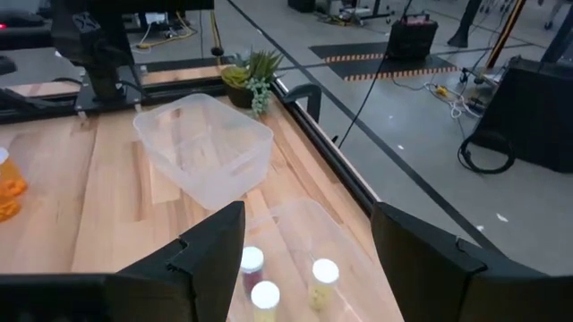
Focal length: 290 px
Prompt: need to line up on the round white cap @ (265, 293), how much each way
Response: 2.8 centimetres left, then 15.5 centimetres down

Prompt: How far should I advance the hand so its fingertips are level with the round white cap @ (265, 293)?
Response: 11.5 centimetres

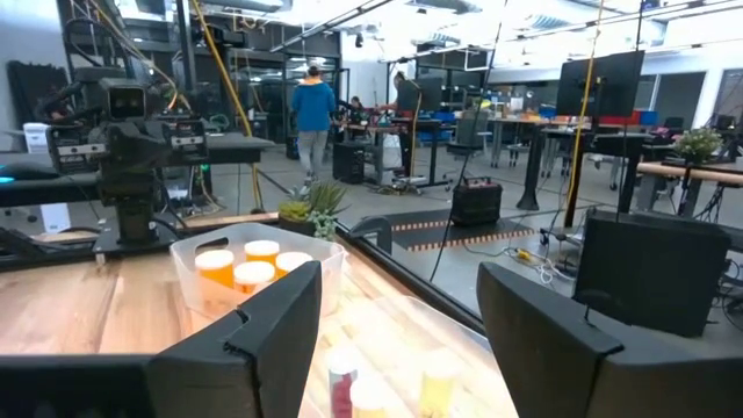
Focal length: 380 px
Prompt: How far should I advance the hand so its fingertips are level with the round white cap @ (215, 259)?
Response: 32.9 centimetres

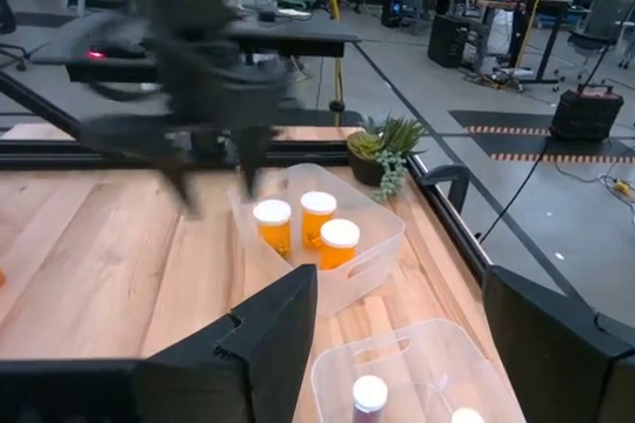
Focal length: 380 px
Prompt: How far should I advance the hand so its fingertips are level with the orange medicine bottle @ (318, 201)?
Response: 37.1 centimetres

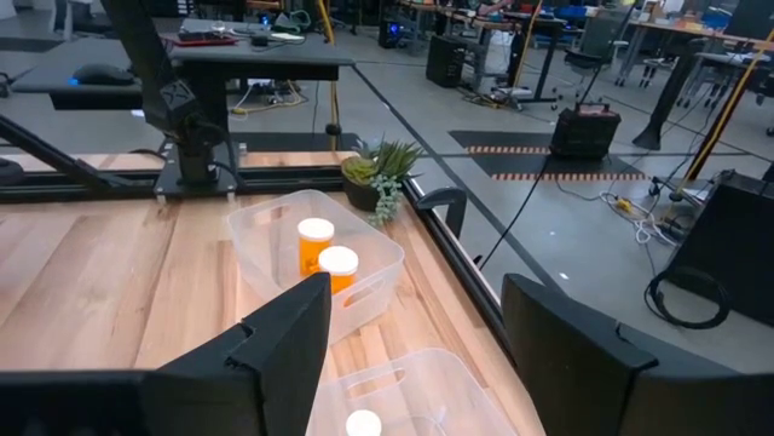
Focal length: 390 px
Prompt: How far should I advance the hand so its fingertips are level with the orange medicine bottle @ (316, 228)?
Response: 36.7 centimetres

